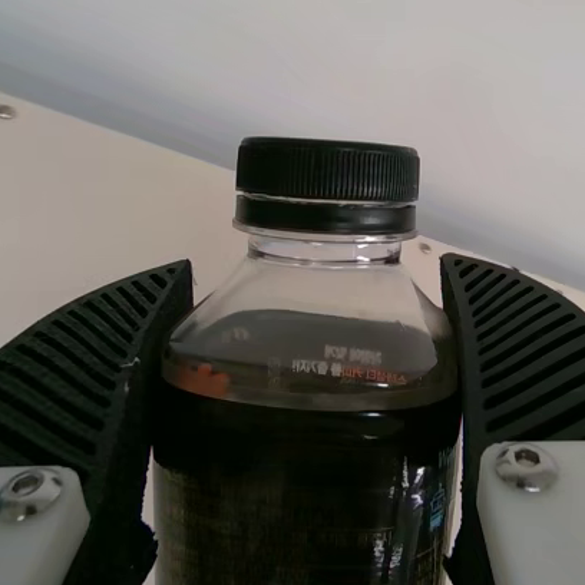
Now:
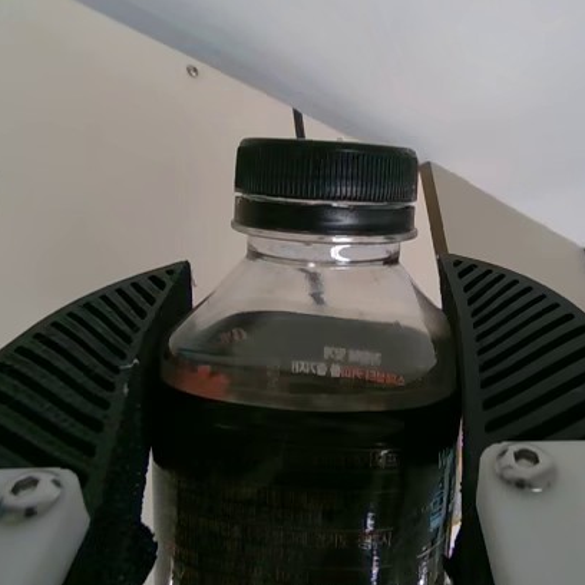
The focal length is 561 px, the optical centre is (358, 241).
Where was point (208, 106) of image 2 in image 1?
hidden
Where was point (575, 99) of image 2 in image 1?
out of view
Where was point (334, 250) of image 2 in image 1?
moved
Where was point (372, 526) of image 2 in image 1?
moved
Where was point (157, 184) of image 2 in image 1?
hidden
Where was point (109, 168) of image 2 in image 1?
hidden
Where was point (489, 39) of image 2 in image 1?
out of view
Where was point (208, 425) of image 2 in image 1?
on the gripper
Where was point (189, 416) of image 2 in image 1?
on the gripper
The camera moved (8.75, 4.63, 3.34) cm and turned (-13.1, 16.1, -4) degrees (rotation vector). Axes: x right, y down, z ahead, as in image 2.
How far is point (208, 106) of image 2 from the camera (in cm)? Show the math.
Match in image 1: hidden, so can't triangulate
Depth: about 56.9 cm
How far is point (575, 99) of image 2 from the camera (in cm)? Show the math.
Match in image 1: out of view, so can't triangulate
Depth: about 74.0 cm
